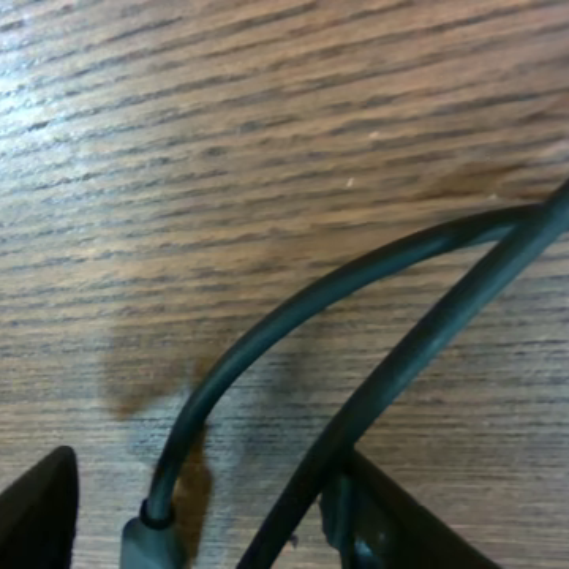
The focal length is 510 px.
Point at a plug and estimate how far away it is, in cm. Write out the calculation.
Pixel: (157, 535)
Edge pixels: (122, 535), (177, 535)
Size in pixels = 177 - 122 = 55 px
True size ≈ 1.2 cm
Depth = focal length × true size / size in pixels = 510 × 1.2 / 55 = 11.1 cm
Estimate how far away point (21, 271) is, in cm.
9.6
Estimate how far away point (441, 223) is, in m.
0.075
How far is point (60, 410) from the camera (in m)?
0.108
